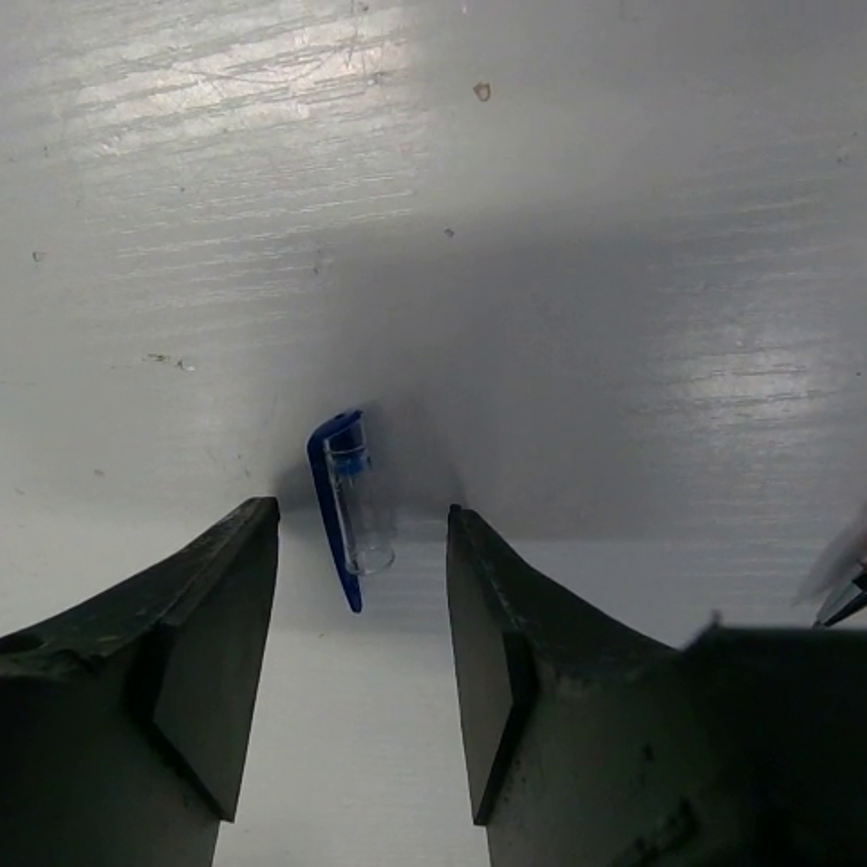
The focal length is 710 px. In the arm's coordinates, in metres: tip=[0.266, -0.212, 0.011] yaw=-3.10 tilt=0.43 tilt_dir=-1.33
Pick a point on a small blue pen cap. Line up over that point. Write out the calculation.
Small blue pen cap: pixel (349, 508)
Going straight down, the gripper lands at: (359, 510)
Error right in the picture ≈ -0.002 m
Error up in the picture ≈ 0.000 m
Picture right, in the arm's axes = (cos(yaw), sin(yaw)) = (cos(-3.10), sin(-3.10)) = (-0.999, -0.042)
Picture up, in the arm's axes = (-sin(yaw), cos(yaw)) = (0.042, -0.999)
Move = error right · picture right + error up · picture up = -0.002 · (-0.999, -0.042) + 0.000 · (0.042, -0.999) = (0.002, 0.000) m
New position = tip + move = (0.266, -0.212) + (0.002, 0.000) = (0.268, -0.212) m
Length of the move = √(0.002² + 0.000²) = 0.002 m
Lined up before the move (within 0.02 m)? 0.002 < 0.02, so yes
